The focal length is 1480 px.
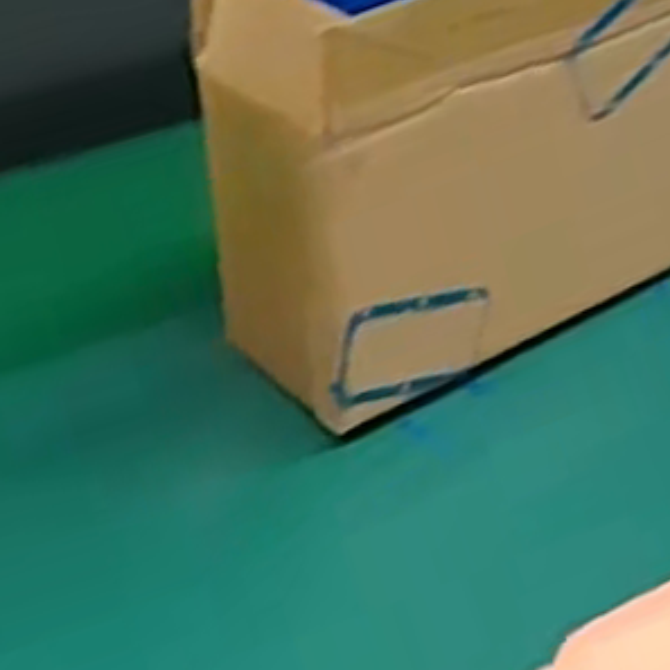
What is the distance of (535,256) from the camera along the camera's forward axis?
20.42 inches

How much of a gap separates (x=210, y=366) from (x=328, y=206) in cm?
9.9

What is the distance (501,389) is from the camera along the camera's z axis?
1.786ft

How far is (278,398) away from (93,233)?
0.093 meters

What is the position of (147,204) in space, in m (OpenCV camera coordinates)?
(-0.069, -0.048, 0.544)

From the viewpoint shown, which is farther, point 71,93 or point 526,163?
point 71,93

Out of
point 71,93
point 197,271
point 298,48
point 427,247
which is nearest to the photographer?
point 298,48

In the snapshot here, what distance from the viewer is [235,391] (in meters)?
0.523

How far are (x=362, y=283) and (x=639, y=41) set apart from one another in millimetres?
127

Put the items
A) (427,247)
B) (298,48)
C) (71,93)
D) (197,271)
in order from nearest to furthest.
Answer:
(298,48) < (427,247) < (197,271) < (71,93)

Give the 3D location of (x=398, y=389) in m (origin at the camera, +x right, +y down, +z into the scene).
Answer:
(0.021, 0.018, 0.502)

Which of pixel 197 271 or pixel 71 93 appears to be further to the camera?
pixel 71 93

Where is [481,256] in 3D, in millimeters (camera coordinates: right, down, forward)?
(50, -27, 504)

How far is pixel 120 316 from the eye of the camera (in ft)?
1.732

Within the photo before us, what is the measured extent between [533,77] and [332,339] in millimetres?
106

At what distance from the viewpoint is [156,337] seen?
20.71 inches

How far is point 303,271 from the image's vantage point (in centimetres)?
47.5

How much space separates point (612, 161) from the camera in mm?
517

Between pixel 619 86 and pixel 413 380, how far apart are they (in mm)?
121

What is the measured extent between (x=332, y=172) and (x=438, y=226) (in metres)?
0.056

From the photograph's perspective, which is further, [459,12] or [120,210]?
[120,210]

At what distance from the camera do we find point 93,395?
519mm

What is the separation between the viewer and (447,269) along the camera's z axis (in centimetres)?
49.6
